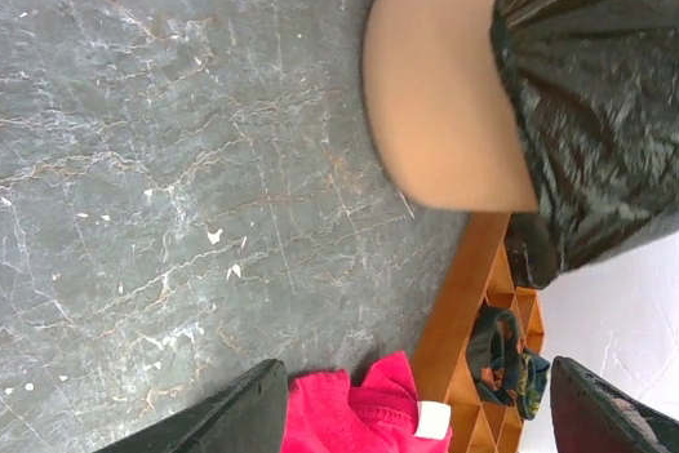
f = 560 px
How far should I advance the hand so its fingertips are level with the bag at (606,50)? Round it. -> 10 in
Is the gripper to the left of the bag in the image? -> yes
